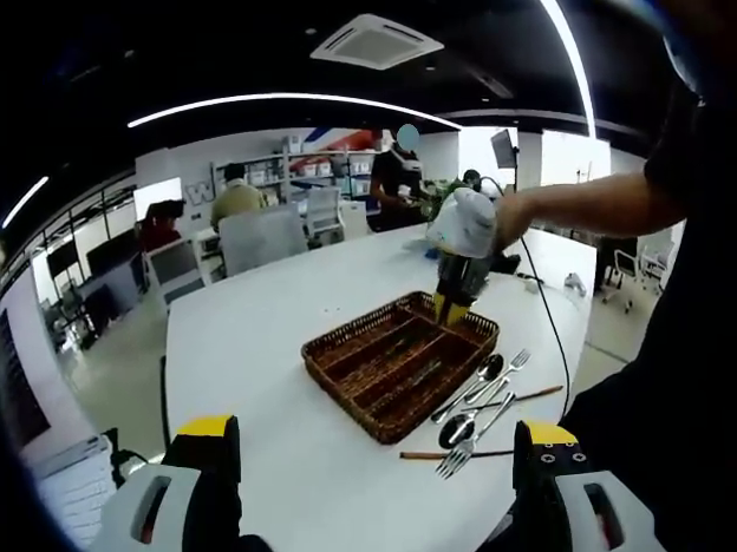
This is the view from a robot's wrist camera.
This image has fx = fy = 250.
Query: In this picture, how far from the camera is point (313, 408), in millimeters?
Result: approx. 380 millimeters
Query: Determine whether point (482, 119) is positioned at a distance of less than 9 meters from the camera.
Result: yes
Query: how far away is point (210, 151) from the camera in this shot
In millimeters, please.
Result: approx. 4172 millimeters
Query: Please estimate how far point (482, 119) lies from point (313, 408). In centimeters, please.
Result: approx. 638.3 centimeters
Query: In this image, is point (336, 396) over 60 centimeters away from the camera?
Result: no
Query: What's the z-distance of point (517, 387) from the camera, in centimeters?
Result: approx. 37.4 centimeters
